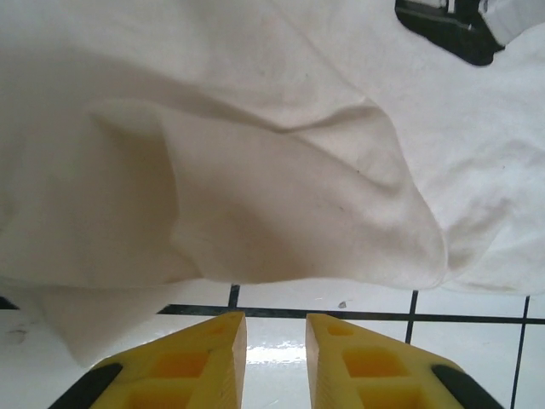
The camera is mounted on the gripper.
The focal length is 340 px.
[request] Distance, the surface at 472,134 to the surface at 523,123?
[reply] 47 millimetres
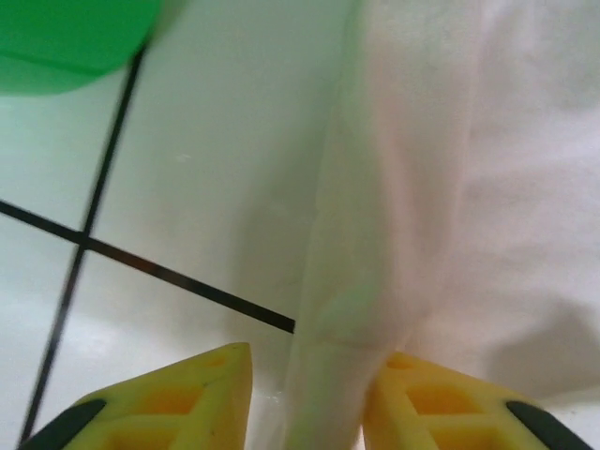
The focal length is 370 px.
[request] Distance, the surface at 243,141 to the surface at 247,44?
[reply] 26 millimetres
